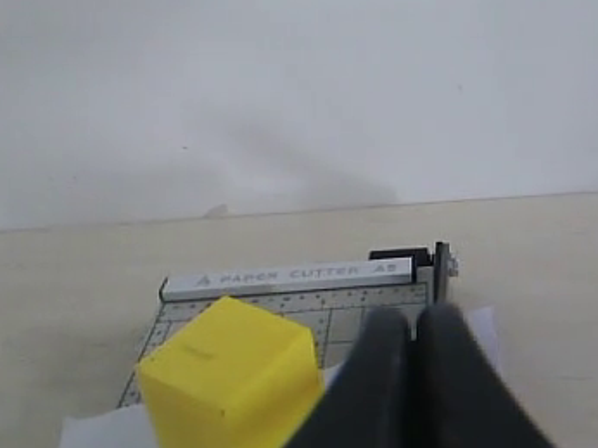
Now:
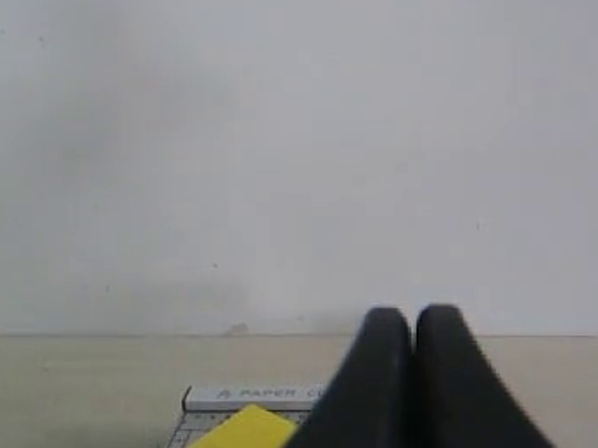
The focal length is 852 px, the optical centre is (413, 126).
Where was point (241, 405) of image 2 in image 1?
[220, 293]
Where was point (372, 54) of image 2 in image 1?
out of view
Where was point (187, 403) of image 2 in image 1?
[165, 294]
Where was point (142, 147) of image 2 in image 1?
[88, 28]
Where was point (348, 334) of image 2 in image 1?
[332, 208]
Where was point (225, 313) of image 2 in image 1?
[202, 196]
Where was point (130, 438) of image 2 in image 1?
[112, 331]
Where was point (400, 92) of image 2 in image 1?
out of view
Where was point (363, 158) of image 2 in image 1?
[330, 23]
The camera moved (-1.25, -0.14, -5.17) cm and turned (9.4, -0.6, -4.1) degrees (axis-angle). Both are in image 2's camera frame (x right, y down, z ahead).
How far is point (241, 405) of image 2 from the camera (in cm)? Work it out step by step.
In image 1: (220, 293)
Lens distortion: small
With the camera's turn undone = (220, 293) rotated by (-9.4, 0.6, 4.1) degrees = (204, 429)
Disparity in x = 204 - 241 = -37 px
Pixels from centre = 204 - 413 = -209 px
Depth = (focal length × move right - pixels from centre × move ahead) / disparity = (852 × (-1.25) - (-209) × (-5.17)) / (-37) = (-1065 - 1080.53) / (-37) = -2145.53 / (-37) = 58.0 cm
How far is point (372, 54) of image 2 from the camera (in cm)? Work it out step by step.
In image 1: out of view, so can't triangulate
Depth ≈ 65.7 cm
